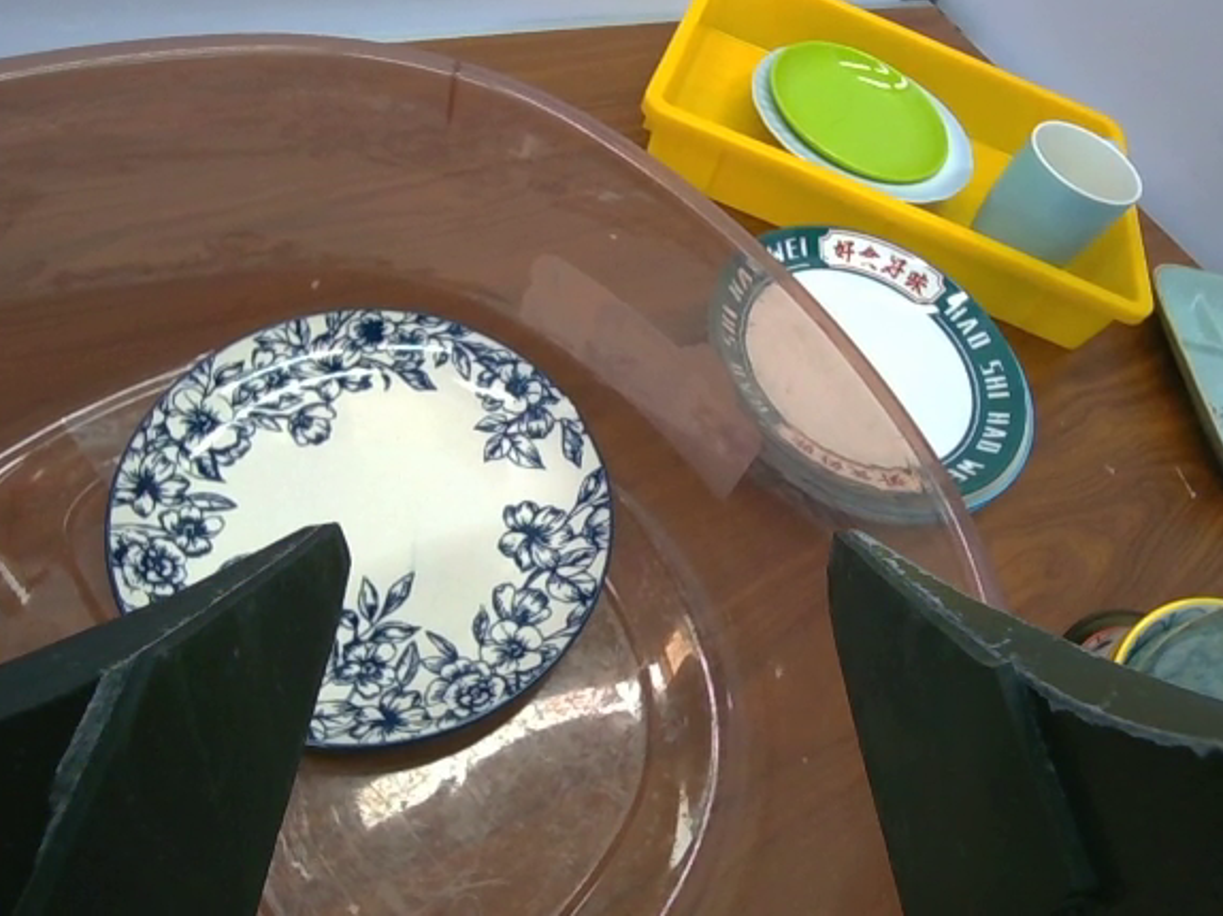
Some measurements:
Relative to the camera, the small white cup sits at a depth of 536 millimetres.
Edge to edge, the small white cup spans 77 millimetres.
